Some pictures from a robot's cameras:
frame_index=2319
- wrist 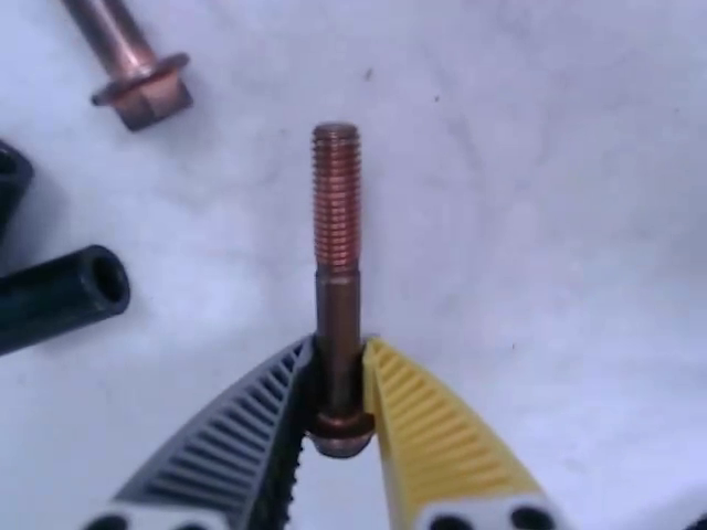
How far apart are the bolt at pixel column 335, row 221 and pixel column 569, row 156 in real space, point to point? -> 6.5 cm.
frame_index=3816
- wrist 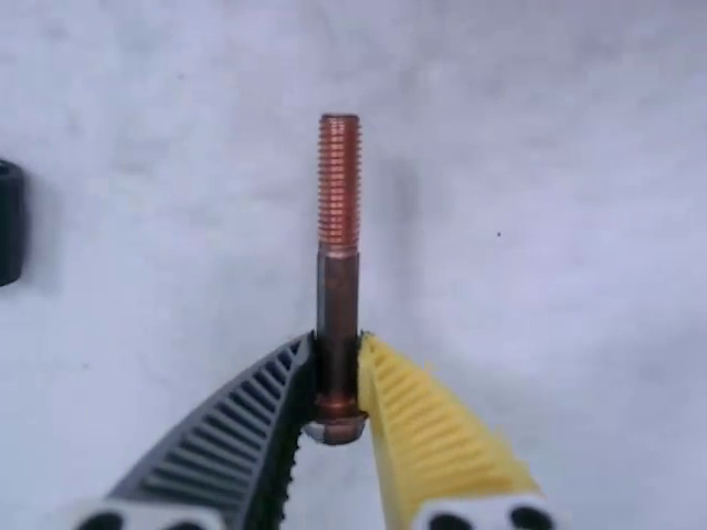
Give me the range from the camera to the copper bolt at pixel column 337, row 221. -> 11.1 cm.
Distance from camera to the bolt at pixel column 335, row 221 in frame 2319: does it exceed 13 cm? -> No.
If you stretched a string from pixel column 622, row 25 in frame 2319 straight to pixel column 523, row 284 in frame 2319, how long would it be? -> 6.8 cm.
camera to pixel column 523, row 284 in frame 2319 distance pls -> 14.4 cm.
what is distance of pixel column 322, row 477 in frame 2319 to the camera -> 17.5 cm.
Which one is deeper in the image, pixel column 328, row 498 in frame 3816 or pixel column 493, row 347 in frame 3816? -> Pixel column 328, row 498 in frame 3816.
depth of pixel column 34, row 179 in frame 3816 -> 14.0 cm.
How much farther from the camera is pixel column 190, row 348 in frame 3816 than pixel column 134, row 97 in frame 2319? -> 6.0 cm.
